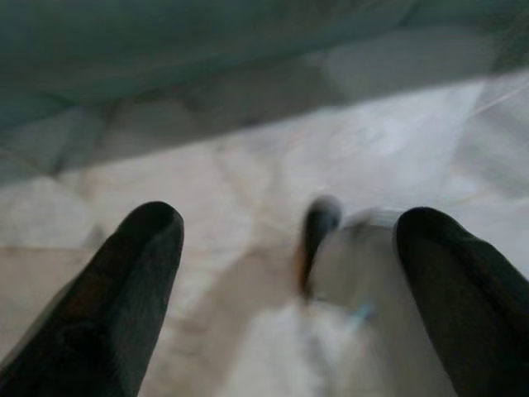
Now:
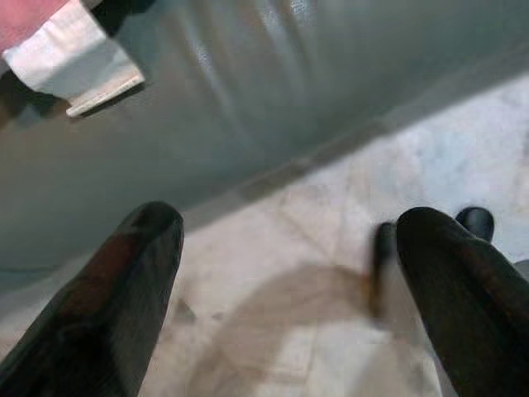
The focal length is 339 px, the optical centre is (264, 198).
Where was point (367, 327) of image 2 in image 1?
[275, 288]
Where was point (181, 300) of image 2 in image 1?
[101, 224]
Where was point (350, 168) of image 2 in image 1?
[292, 130]
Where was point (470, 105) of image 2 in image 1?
[417, 97]
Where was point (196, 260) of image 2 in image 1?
[124, 188]
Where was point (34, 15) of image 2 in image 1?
out of view
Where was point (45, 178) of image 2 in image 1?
out of view
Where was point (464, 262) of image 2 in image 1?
on the gripper
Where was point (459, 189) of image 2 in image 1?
[390, 175]
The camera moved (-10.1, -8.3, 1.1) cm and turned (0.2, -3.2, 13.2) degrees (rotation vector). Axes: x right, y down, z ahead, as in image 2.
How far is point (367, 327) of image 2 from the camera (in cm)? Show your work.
Match in image 1: (275, 288)
Lens distortion: small
Corrected for the turn = (275, 288) rotated by (-0.2, 3.2, -13.2) degrees = (314, 283)
Parallax in x = 314 - 367 = -53 px
Pixels from centre = 314 - 264 = 50 px
Depth = (focal length · move right - pixels from centre · move ahead) / parallax = (339 · (-10.1) - 50 · 1.1) / (-53) = (-3423.9 - 55) / (-53) = -3478.9 / (-53) = 65.6 cm
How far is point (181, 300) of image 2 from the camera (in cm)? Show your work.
Match in image 1: (101, 224)
Lens distortion: small
Corrected for the turn = (101, 224) rotated by (-0.2, 3.2, -13.2) degrees = (134, 258)
Parallax in x = 134 - 181 = -47 px
Pixels from centre = 134 - 264 = -130 px
Depth = (focal length · move right - pixels from centre · move ahead) / parallax = (339 · (-10.1) - (-130) · 1.1) / (-47) = (-3423.9 - (-143)) / (-47) = -3280.9 / (-47) = 69.8 cm
